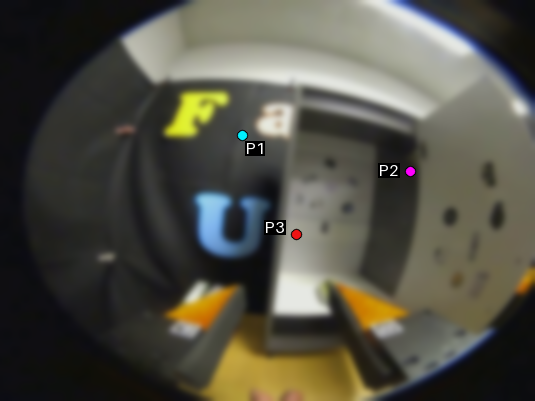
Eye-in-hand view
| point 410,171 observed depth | 40.1 centimeters. |
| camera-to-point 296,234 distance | 63.1 centimeters. |
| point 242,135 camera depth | 76.7 centimeters. |
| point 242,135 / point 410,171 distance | 69.9 centimeters. |
